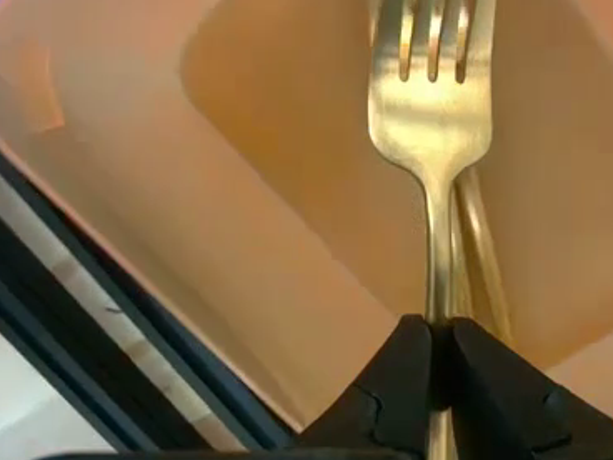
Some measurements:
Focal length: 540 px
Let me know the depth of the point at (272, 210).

19 centimeters.

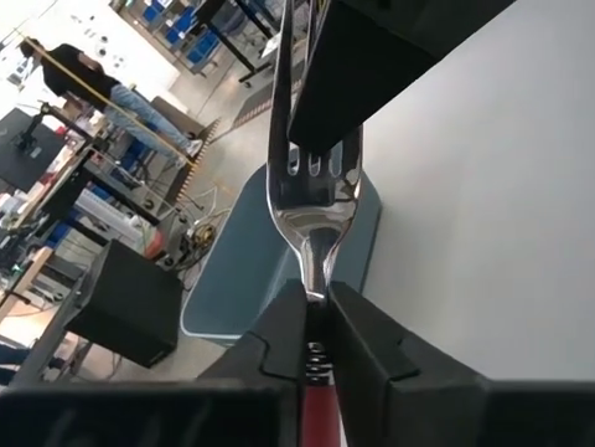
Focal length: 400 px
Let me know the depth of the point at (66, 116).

295 centimeters.

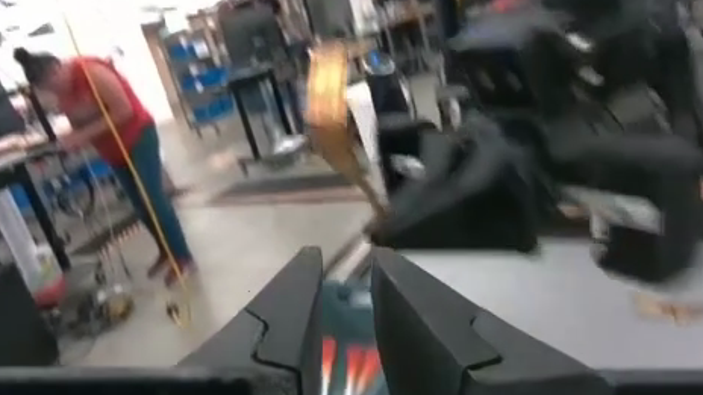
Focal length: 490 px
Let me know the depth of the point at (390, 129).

31 centimeters.

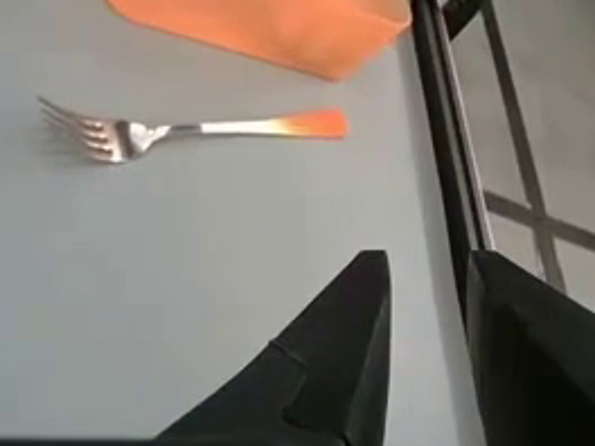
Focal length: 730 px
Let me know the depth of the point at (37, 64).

38 centimeters.

